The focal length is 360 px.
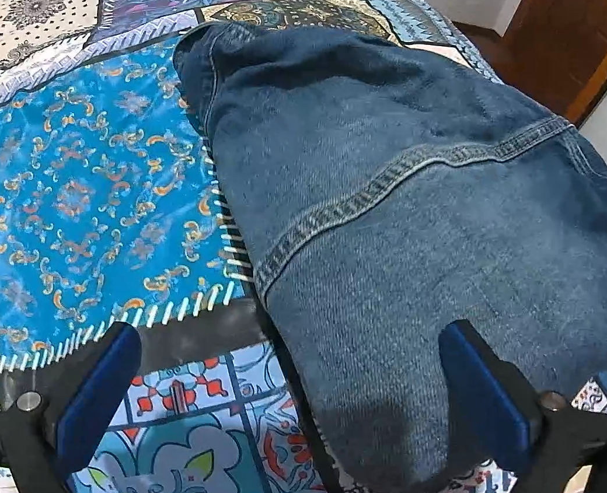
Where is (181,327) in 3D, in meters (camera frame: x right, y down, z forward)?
(-0.071, 0.048, 0.199)

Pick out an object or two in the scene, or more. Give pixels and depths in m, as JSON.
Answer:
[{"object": "patchwork bedspread", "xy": [73, 175], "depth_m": 0.253}]

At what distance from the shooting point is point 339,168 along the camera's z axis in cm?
16.0

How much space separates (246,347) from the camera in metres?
0.19

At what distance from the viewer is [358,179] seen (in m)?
0.15

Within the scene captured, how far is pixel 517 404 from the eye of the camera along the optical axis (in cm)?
6.7

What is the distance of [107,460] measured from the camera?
0.491ft

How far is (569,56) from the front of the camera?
133.7 cm

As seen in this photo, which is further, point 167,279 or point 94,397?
point 167,279

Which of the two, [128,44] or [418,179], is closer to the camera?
[418,179]

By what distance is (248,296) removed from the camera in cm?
20.8

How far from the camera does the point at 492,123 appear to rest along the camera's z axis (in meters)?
0.17

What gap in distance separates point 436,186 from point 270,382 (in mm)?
126

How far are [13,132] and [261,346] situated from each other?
11.64 inches

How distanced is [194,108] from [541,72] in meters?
2.16

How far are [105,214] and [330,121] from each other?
18.8 cm

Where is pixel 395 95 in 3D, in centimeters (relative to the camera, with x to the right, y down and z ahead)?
(5.2, -8.3, 18.3)

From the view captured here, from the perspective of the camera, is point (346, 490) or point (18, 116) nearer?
point (346, 490)
